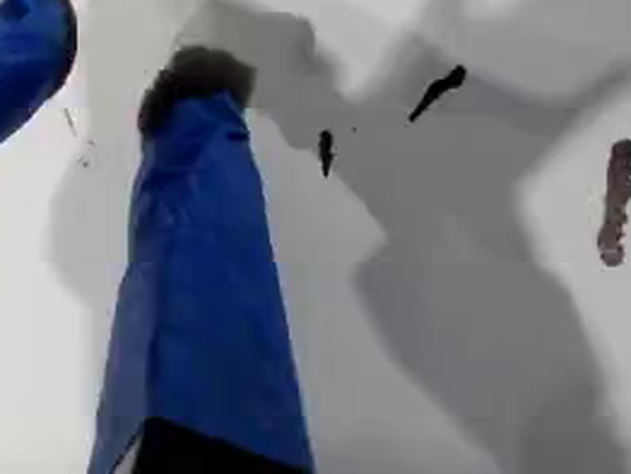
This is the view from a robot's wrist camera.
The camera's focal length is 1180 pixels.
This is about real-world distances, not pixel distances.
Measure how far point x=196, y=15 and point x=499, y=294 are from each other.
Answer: 65 mm
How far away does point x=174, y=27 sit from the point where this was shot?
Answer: 194 mm
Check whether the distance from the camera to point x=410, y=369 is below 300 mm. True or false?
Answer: true
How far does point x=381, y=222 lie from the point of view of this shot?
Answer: 190 mm
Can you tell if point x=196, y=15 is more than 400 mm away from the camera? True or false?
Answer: false
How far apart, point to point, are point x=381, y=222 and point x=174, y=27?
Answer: 47 mm
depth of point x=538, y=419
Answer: 190 mm
